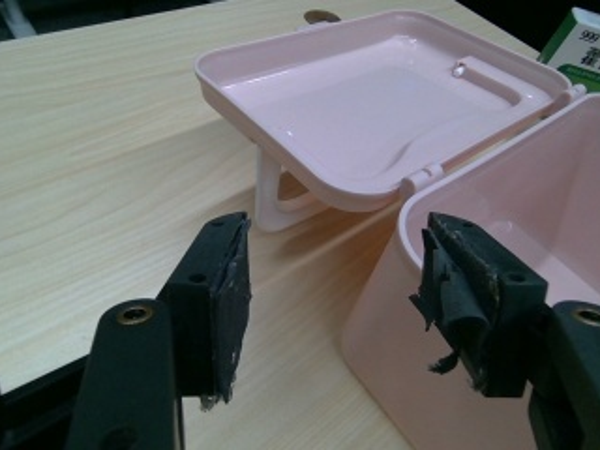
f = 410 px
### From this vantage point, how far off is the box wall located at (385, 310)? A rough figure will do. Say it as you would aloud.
Nineteen centimetres.

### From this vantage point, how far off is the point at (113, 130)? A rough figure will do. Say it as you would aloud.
Thirty-four centimetres.

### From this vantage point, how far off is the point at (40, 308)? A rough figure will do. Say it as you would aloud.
Twenty-five centimetres.

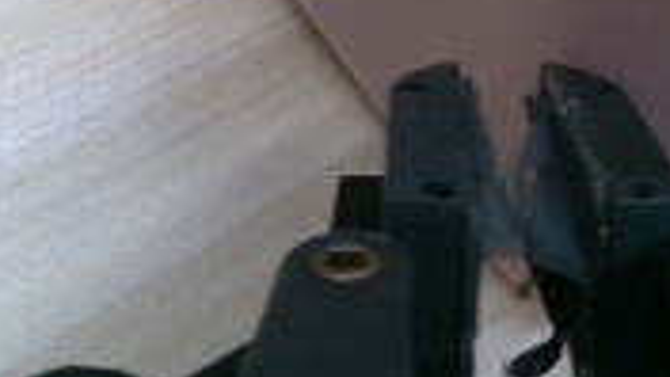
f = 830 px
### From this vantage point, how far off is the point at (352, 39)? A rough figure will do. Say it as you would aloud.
Sixteen centimetres.

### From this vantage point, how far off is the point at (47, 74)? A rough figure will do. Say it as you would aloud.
Sixteen centimetres.

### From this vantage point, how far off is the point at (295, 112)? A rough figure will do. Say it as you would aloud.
Sixteen centimetres.

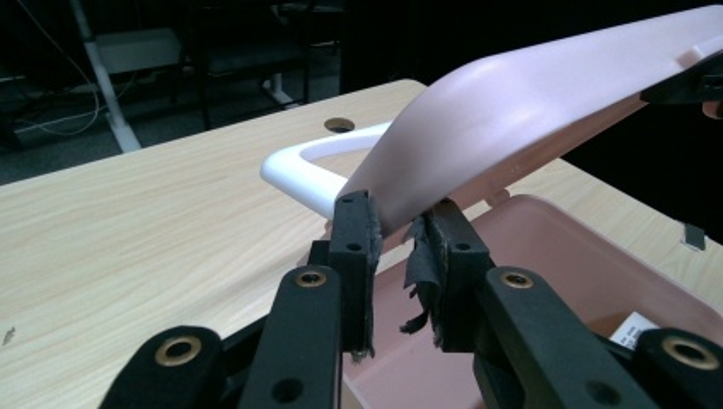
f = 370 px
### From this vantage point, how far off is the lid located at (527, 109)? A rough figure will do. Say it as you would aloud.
Eight centimetres.

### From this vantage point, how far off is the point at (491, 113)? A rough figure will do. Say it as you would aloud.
Eight centimetres.

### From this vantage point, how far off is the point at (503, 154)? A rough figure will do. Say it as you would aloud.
Eight centimetres.

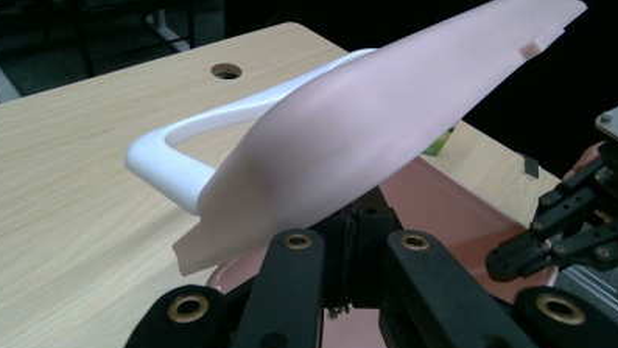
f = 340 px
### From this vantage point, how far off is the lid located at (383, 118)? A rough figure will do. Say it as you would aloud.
Eight centimetres.

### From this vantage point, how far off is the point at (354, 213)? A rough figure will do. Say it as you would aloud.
Nine centimetres.

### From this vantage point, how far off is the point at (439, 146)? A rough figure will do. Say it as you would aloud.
Fifty centimetres.

